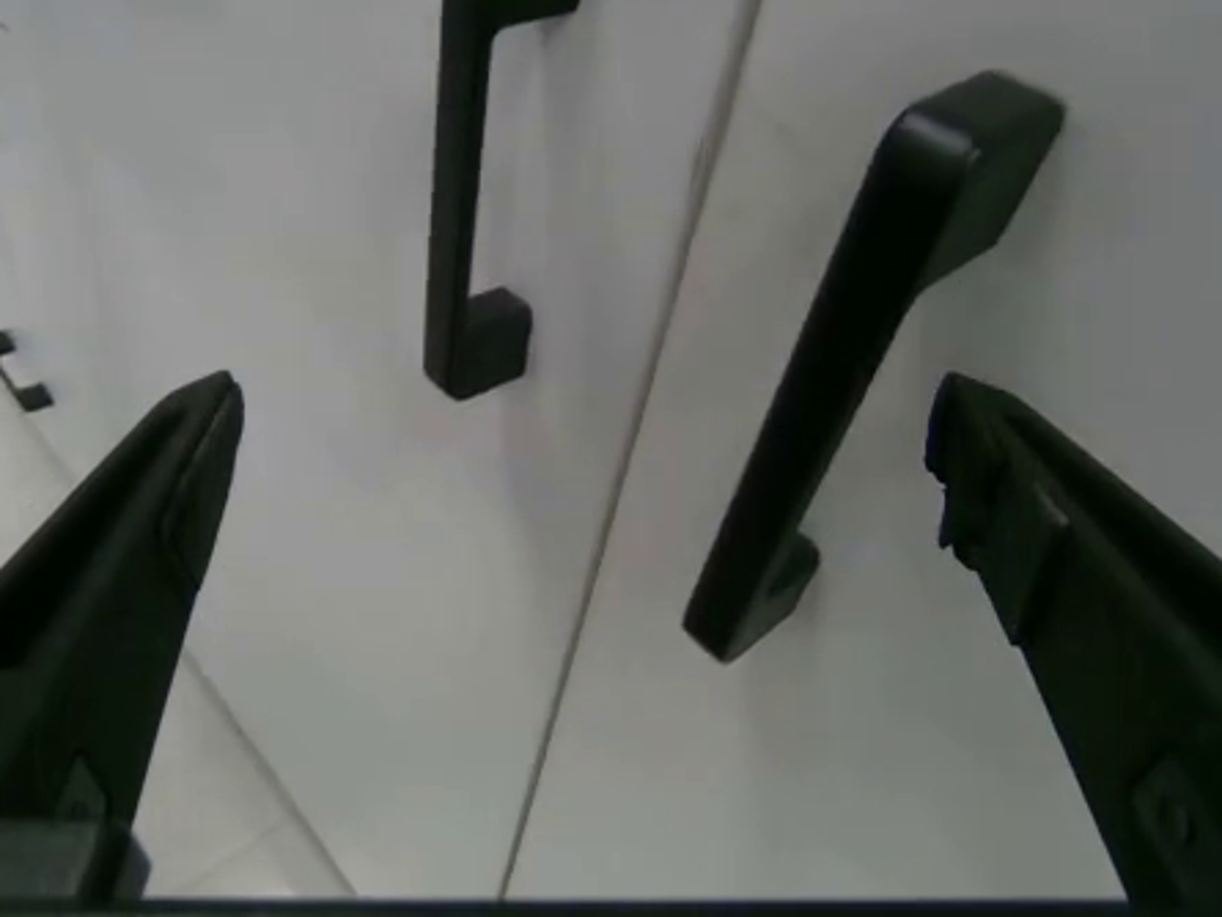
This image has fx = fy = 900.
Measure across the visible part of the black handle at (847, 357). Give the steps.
Physical size ≈ 9.0 cm
Edge pixels: (695, 635), (1003, 75)
Size in the image = sqrt((1003 - 695)^2 + (635 - 75)^2) = 639 px
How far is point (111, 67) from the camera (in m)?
0.337
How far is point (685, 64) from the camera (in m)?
0.136
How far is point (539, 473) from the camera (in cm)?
20.9
